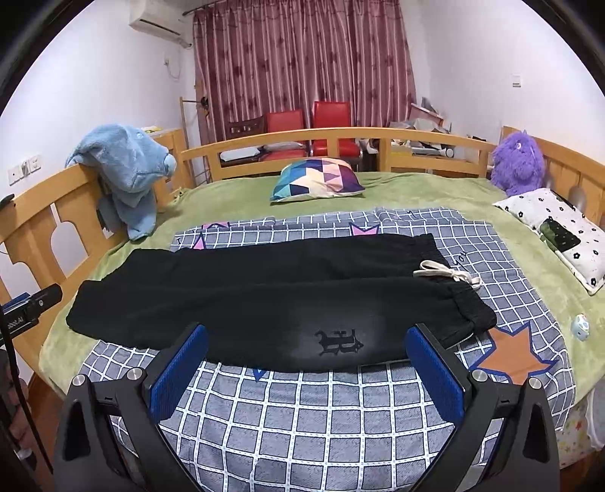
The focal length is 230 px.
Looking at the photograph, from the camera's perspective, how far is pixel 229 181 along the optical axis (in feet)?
3.87

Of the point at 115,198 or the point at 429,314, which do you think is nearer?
the point at 429,314

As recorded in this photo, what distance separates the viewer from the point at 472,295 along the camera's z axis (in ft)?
1.12

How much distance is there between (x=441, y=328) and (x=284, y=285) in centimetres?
28.7

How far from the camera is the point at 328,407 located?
26.0cm

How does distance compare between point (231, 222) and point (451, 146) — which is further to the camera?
point (451, 146)

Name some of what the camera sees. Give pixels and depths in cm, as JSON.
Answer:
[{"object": "white drawstring", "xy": [445, 273], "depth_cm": 40.5}, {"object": "dark emblem", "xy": [338, 340], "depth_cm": 34.0}, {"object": "checked grey blanket", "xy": [321, 408], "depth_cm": 25.9}, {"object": "geometric cushion", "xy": [317, 184], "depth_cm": 88.2}]

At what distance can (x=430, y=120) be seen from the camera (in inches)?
66.01

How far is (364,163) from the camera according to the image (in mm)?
1844

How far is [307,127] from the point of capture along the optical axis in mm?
2144

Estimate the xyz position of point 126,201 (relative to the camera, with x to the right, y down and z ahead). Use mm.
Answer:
(-714, -221, 699)

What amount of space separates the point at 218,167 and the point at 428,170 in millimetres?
1179

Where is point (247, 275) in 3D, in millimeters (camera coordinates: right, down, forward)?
(-135, 40, 512)

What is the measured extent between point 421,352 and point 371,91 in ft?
8.74

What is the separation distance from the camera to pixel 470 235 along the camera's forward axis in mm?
546

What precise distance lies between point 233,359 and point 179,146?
1275 millimetres

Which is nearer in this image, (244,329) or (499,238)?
(244,329)

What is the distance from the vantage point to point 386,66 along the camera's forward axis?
69.48 inches
